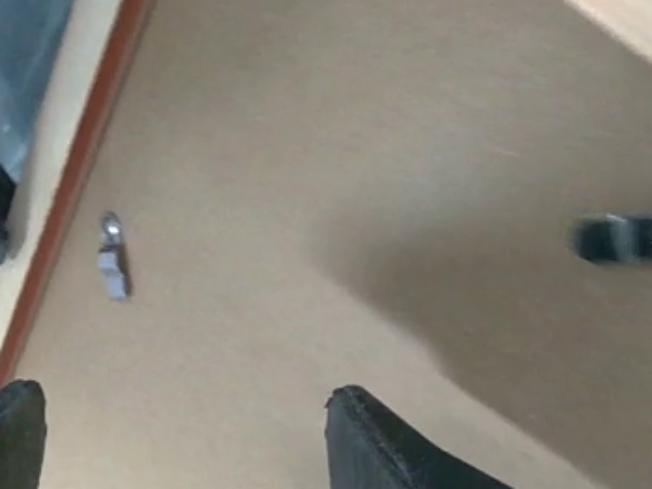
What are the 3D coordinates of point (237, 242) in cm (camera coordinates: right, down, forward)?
(-2.1, 0.0, 19.0)

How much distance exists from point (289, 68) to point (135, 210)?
6.2 centimetres

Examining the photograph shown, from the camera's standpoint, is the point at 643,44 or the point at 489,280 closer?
the point at 643,44

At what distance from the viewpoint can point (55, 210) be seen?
21.9cm

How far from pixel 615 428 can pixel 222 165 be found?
0.322 feet

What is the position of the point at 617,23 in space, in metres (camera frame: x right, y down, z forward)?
(0.044, -0.033, 0.133)

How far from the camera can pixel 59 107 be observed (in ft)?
0.663

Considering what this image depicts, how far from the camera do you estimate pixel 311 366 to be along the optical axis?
0.184 metres

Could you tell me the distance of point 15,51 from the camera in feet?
0.780

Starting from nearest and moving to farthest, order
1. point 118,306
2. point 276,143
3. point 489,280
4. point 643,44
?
point 643,44
point 489,280
point 276,143
point 118,306

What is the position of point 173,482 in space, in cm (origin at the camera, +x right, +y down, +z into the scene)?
(-4.4, 6.8, 22.5)

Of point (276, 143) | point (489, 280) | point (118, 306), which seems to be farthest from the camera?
point (118, 306)

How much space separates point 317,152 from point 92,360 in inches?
4.19

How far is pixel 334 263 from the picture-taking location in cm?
17.5

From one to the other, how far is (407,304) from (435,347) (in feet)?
0.033

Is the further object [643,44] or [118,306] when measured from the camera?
[118,306]

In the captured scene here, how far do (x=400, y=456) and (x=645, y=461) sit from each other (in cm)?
6.5

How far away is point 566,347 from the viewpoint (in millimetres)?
151

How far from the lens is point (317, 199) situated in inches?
6.85

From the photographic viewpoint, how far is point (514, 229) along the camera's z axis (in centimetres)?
15.1

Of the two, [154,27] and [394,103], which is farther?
[154,27]

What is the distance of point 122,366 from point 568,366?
0.415ft

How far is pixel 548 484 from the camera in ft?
0.516
